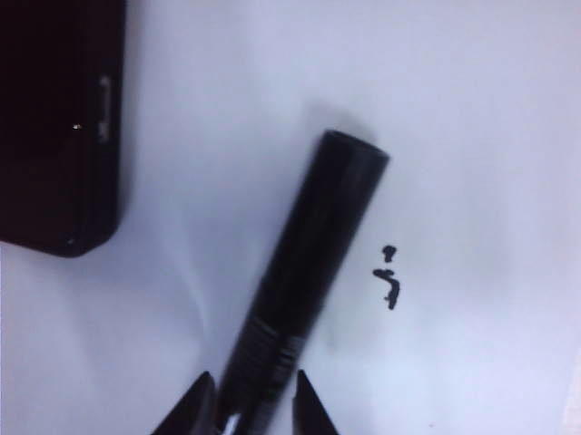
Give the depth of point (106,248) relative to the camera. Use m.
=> I'd say 0.117m.
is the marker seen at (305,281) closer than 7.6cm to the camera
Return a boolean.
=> False
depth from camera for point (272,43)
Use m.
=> 0.093m, roughly.
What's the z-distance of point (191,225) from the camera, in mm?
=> That's 109mm.
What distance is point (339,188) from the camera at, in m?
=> Depth: 0.091m.
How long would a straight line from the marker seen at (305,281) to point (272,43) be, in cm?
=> That's roughly 5.5cm.
